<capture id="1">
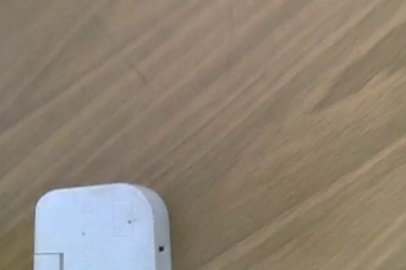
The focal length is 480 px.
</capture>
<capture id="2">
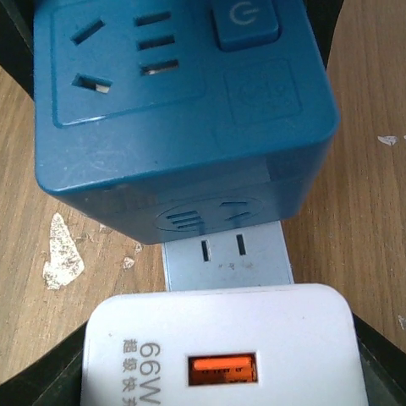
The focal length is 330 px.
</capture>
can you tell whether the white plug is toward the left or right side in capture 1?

left

